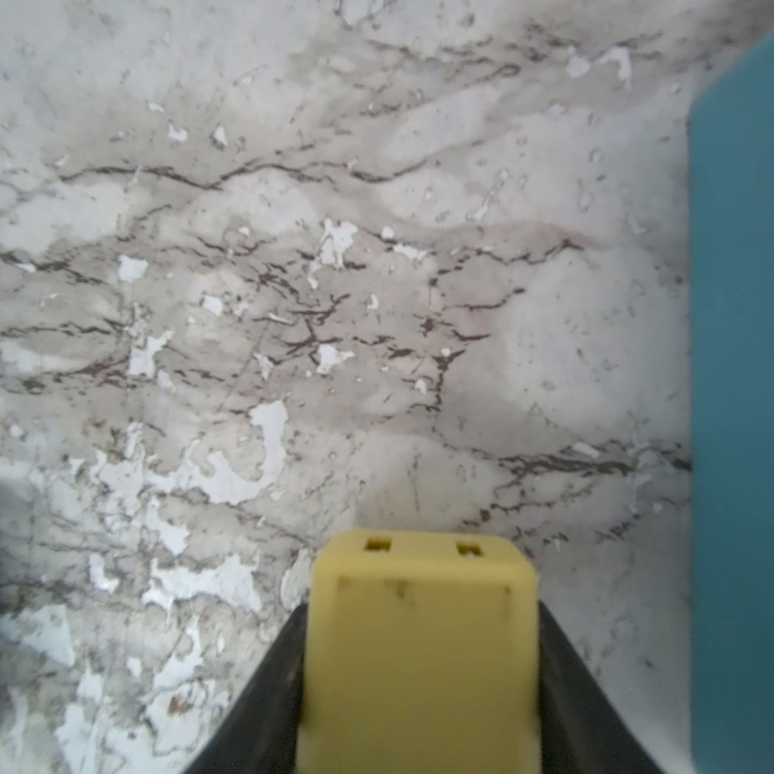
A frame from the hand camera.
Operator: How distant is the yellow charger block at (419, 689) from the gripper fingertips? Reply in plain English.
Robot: Straight-line range from the fingertips to the yellow charger block at (419, 689): 2.4 centimetres.
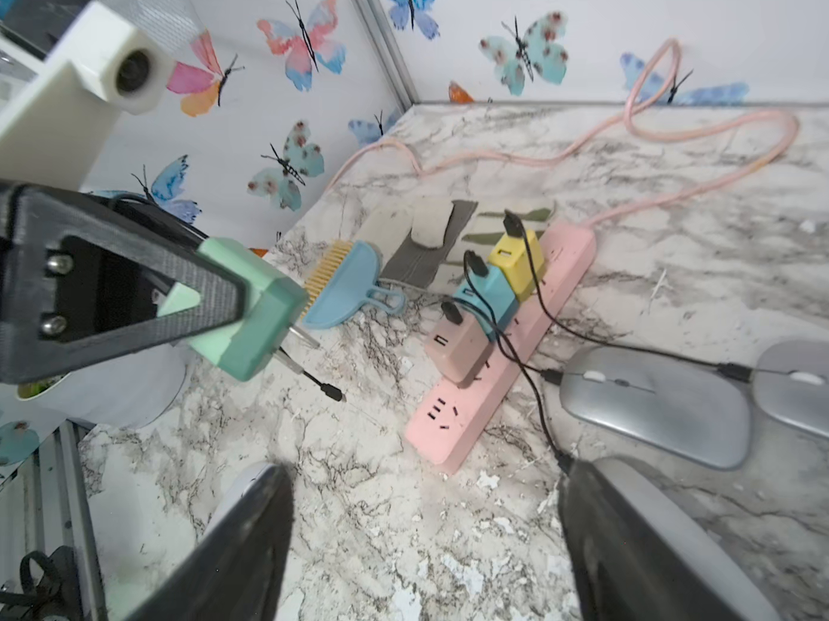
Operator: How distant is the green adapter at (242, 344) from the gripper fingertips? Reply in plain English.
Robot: Straight-line range from the fingertips to the green adapter at (242, 344): 9.7 centimetres.
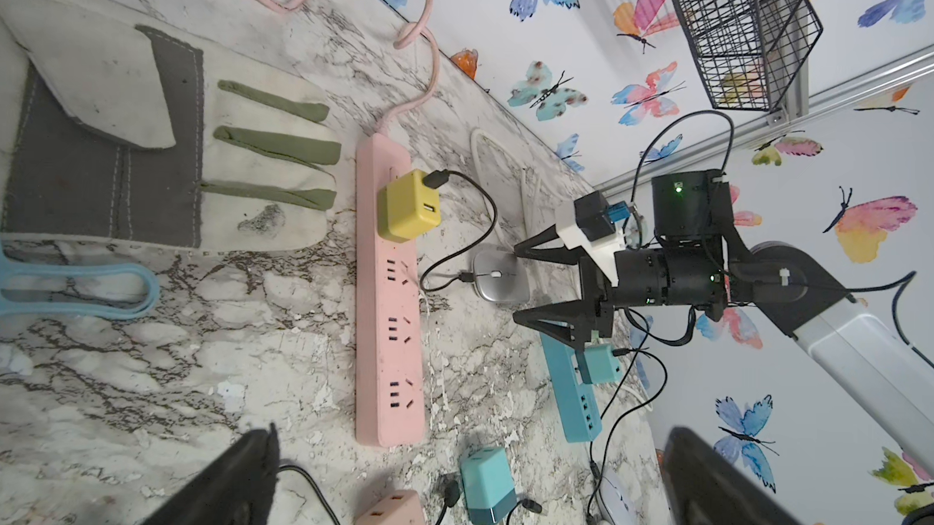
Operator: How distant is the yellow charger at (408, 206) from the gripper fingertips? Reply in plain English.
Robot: Straight-line range from the fingertips to the yellow charger at (408, 206): 20.7 centimetres.
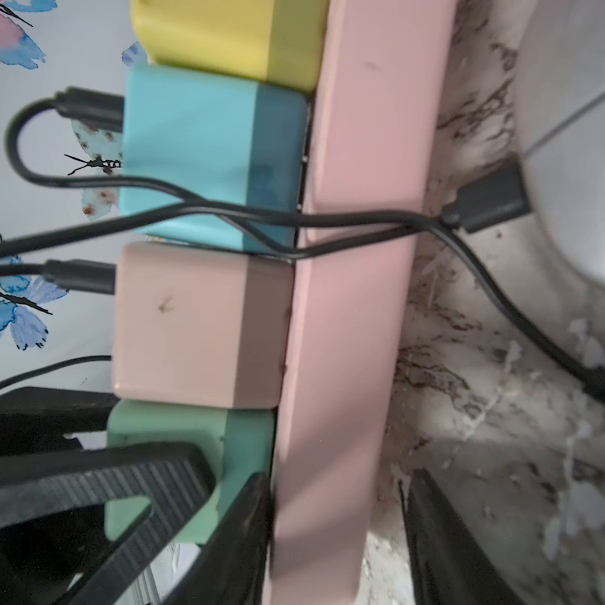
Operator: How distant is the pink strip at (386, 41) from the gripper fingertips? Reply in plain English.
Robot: Straight-line range from the fingertips to the pink strip at (386, 41): 10.4 centimetres.
